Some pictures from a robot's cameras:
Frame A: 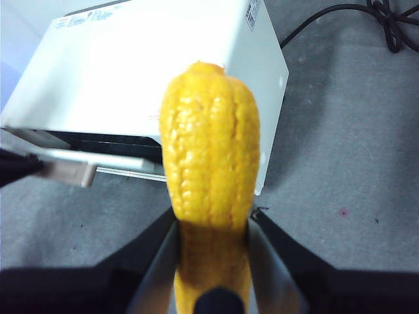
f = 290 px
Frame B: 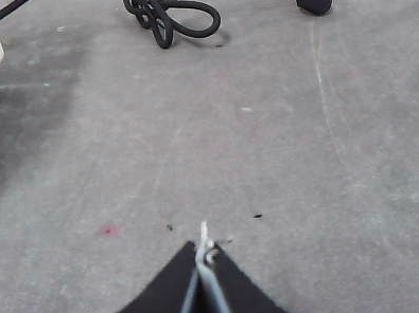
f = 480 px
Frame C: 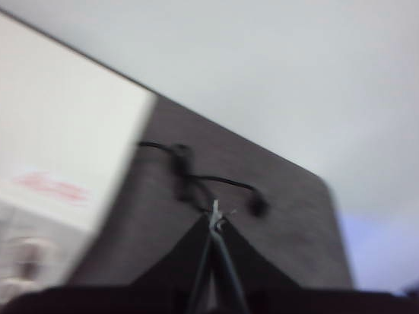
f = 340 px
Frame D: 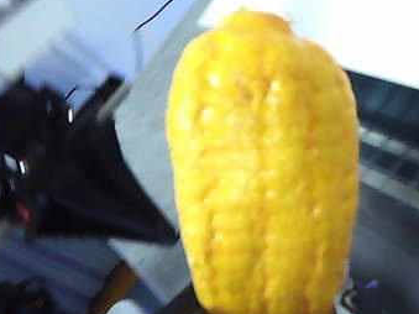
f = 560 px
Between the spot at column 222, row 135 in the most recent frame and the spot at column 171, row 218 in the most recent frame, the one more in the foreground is the spot at column 222, row 135 in the most recent frame.
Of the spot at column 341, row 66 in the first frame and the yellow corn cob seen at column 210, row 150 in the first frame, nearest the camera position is the yellow corn cob seen at column 210, row 150 in the first frame.
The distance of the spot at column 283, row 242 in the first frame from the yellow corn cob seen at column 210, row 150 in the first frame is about 3.9 cm.
